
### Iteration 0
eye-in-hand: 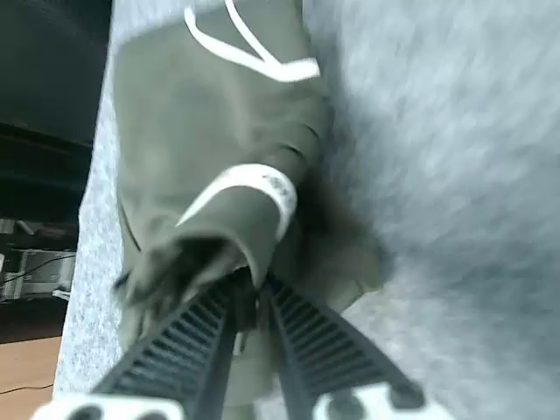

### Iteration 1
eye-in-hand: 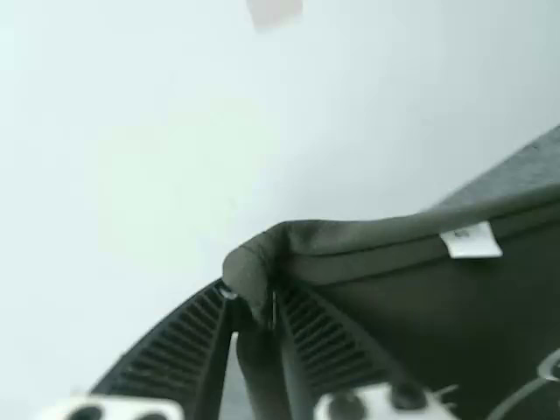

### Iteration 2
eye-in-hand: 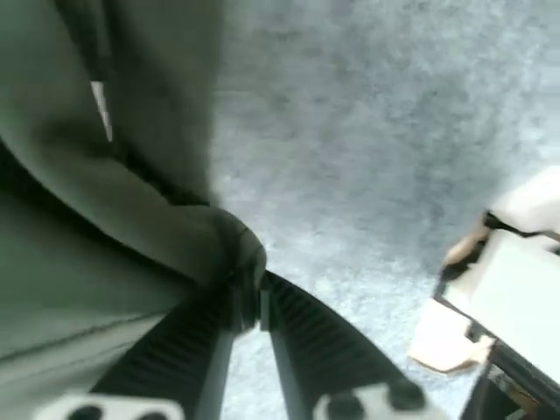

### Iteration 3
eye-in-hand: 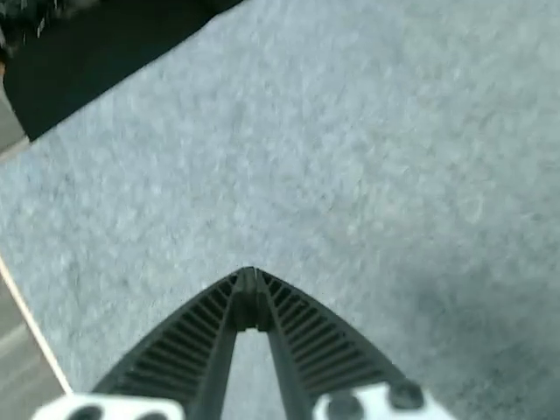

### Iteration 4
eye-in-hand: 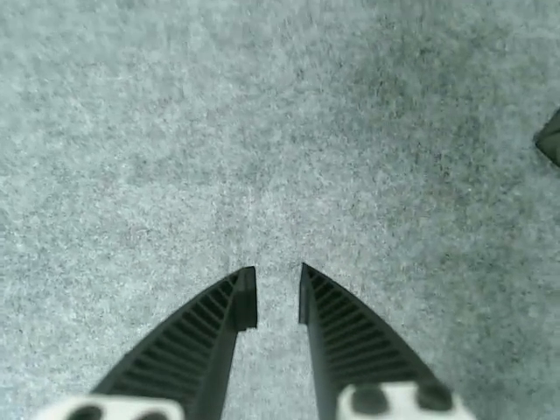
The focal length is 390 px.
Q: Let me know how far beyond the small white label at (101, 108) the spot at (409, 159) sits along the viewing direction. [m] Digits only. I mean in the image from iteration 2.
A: 0.051
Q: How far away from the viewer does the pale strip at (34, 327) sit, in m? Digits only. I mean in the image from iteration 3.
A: 0.311
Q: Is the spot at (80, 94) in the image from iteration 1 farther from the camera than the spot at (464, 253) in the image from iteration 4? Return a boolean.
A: True
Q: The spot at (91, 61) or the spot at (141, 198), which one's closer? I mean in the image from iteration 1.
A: spot at (91, 61)
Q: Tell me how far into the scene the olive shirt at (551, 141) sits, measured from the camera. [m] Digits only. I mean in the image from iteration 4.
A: 0.220
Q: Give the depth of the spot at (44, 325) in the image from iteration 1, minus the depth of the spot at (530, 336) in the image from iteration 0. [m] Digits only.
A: 0.359
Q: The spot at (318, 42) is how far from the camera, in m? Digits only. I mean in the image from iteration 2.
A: 0.122
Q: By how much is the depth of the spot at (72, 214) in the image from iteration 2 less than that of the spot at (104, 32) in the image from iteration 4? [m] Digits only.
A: 0.128
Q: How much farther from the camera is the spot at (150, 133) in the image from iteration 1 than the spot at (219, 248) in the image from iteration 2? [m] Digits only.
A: 0.325
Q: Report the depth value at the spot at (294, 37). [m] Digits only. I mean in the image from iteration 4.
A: 0.231
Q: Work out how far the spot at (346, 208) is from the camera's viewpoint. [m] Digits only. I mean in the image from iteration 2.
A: 0.155
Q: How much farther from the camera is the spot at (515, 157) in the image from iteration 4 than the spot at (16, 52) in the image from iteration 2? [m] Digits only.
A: 0.141
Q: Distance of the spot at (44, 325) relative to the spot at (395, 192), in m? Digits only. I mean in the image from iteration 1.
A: 0.493
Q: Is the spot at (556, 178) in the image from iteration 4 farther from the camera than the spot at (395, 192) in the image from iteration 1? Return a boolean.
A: False
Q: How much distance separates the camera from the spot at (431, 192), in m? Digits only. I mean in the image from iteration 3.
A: 0.312
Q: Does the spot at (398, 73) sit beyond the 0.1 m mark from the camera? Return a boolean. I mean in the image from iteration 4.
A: True
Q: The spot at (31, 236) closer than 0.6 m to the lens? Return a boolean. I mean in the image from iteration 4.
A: True
